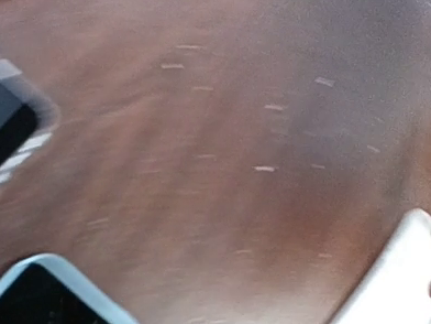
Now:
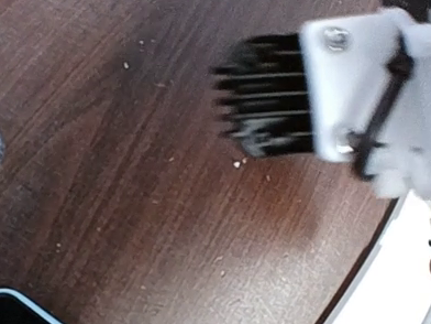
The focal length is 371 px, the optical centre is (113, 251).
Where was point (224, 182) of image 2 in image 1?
[252, 185]
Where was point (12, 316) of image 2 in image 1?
[44, 286]
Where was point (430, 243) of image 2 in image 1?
out of view
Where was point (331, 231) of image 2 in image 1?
[342, 240]
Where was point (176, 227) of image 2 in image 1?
[206, 218]
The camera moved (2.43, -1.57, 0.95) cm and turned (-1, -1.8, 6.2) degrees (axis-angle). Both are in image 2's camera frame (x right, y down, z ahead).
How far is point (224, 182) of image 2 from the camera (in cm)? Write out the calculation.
Same point in image 1: (252, 185)
Lens distortion: too large to triangulate
Depth ≈ 20.2 cm
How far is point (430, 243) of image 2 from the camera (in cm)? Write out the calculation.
Same point in image 1: out of view, so can't triangulate
Depth ≈ 20.3 cm
